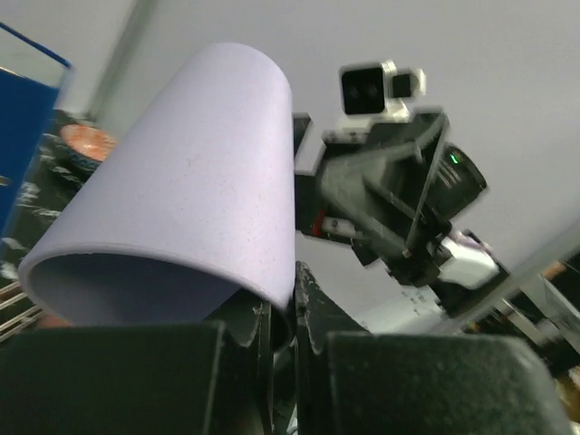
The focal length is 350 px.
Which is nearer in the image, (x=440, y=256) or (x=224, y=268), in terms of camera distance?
(x=224, y=268)

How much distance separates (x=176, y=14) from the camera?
791 millimetres

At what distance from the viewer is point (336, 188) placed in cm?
18.0

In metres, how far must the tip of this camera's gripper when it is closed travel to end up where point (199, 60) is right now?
0.102

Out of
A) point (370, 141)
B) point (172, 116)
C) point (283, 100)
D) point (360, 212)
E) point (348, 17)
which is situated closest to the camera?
point (172, 116)

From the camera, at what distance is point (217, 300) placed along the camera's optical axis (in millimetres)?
141

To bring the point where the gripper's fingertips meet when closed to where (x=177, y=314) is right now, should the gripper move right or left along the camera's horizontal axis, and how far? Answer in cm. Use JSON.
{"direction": "left", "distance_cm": 4.3}

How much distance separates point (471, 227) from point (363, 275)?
0.268m

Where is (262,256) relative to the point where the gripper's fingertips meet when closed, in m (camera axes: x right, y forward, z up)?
(-0.006, -0.052, 0.010)

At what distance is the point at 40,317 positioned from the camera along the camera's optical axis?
0.476 m

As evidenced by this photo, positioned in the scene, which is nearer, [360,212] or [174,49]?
[360,212]

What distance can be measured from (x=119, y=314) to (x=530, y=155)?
782mm

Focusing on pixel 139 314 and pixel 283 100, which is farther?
pixel 283 100

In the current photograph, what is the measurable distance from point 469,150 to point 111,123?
875 mm

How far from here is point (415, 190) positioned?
0.738 ft

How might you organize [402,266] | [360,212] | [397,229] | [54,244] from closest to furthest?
[54,244] → [360,212] → [397,229] → [402,266]

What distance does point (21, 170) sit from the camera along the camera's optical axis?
361 millimetres

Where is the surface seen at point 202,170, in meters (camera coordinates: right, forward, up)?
(-0.026, 0.103, 0.015)

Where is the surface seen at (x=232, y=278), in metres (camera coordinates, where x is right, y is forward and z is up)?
(-0.014, 0.087, -0.014)

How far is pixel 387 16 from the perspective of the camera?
0.676 meters

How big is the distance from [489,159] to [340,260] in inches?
15.46

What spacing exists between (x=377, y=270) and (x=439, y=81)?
1.434 feet

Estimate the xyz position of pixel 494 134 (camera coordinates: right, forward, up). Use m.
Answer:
(0.399, 0.688, 0.170)

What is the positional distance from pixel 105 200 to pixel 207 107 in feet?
0.178

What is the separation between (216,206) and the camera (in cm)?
9.6

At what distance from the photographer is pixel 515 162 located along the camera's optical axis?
694mm

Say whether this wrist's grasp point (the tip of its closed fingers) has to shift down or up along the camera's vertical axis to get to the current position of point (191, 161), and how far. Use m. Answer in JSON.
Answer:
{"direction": "up", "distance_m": 0.037}
